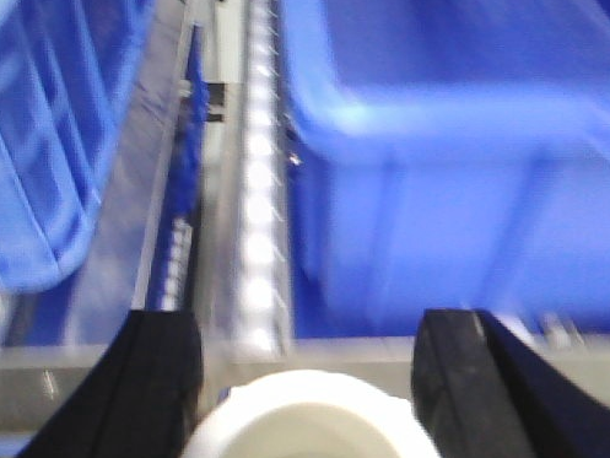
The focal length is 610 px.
Between point (x=309, y=361) and point (x=489, y=215), the one that comes first in depth is point (x=489, y=215).
The camera sees point (x=100, y=181) at a depth of 40.8 cm.
Of point (x=279, y=190) and point (x=42, y=206), nearest the camera position is point (x=42, y=206).
In this photo, of point (x=138, y=446) and point (x=100, y=186), the more distant one is point (x=100, y=186).
